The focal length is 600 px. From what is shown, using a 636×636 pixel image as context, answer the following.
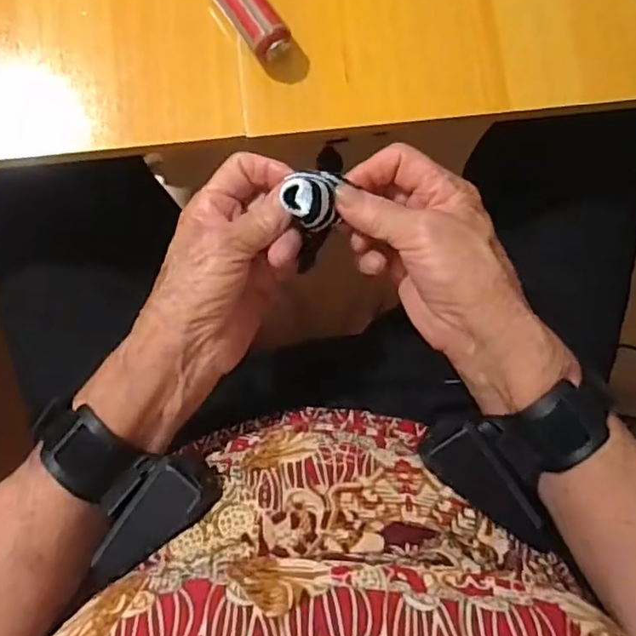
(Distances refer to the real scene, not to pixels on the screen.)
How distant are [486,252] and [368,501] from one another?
0.139m

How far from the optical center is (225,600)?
25.4 cm

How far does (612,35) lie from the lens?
35.6cm

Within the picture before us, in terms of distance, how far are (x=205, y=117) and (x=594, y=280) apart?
1.200 ft

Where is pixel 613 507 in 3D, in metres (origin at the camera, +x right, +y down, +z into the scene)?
(0.142, 0.088, 0.303)

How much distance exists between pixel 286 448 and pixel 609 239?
13.62 inches

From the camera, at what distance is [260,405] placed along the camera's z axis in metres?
0.454

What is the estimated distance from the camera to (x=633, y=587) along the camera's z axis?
0.993 ft

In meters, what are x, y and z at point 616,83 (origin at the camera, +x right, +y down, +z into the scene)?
(0.182, -0.145, 0.356)

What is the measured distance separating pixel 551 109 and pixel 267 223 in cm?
19.0

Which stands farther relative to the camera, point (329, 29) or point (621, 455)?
point (329, 29)

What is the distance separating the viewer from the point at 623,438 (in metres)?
0.304

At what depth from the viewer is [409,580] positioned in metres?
0.276

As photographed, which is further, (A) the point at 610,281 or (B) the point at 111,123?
(A) the point at 610,281

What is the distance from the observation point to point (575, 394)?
305 mm

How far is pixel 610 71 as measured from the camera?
1.172ft

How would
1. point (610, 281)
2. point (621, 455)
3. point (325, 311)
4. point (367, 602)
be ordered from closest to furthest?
point (367, 602) → point (621, 455) → point (610, 281) → point (325, 311)

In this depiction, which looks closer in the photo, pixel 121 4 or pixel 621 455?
pixel 621 455

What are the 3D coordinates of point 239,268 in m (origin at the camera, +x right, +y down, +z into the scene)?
(-0.042, -0.029, 0.315)

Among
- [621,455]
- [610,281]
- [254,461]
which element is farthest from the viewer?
[610,281]

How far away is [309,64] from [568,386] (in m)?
0.234

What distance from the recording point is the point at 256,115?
35.1 cm

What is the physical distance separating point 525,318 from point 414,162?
10.5cm
